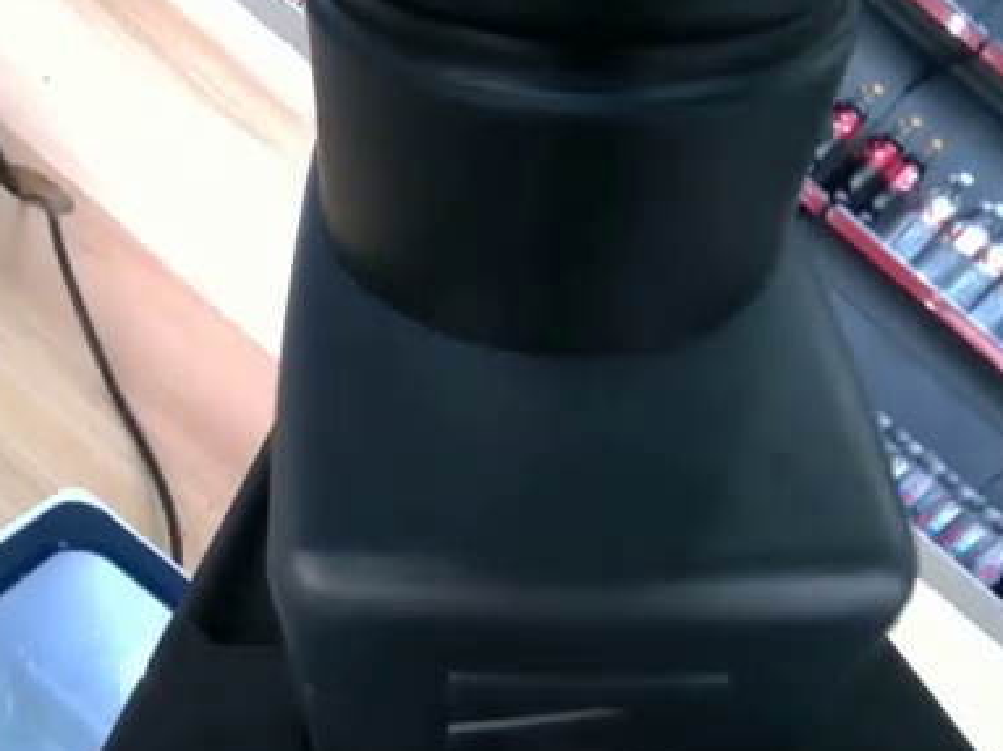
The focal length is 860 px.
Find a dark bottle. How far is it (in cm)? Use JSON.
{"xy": [896, 184], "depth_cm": 168.6}
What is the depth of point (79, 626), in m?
0.238
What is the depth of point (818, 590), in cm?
5.5
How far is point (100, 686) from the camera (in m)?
0.236
